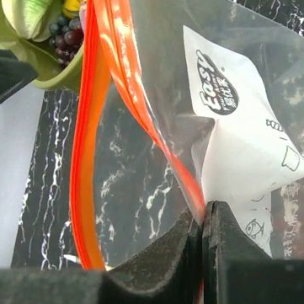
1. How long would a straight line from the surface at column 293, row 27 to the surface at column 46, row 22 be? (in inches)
around 17.4 in
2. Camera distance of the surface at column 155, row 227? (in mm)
around 523 mm
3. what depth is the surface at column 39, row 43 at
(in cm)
around 71.5 cm
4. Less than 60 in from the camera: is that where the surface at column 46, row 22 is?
yes
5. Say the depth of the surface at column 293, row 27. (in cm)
around 44.1 cm
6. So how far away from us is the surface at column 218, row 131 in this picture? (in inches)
around 6.1 in
